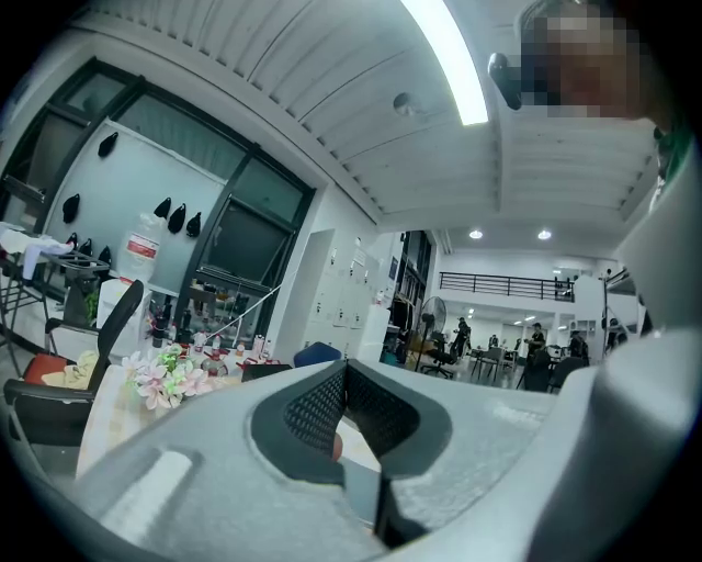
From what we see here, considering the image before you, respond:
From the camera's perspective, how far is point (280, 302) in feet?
5.87

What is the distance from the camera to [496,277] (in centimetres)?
498.1

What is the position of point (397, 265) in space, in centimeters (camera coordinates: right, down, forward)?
(113.1, -29.8, 364.2)

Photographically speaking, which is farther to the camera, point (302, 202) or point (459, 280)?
point (459, 280)

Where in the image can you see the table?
(101, 405)

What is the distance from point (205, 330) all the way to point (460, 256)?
25.974ft

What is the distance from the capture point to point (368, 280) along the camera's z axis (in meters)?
2.01

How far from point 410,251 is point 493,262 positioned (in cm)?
369.1

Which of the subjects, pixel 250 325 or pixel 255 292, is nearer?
pixel 255 292

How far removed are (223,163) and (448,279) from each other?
7.38 metres

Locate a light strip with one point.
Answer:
(448,60)

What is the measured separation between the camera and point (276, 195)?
194.8 cm

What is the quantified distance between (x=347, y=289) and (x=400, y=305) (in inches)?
87.83

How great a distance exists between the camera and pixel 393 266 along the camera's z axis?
3502 millimetres

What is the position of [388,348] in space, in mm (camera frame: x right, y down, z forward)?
(876, 1489, 3301)

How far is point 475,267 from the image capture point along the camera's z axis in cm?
559.6

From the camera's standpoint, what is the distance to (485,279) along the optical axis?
5249 mm

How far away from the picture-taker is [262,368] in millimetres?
552

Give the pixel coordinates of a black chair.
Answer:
(119, 321)

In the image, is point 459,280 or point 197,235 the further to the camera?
point 459,280
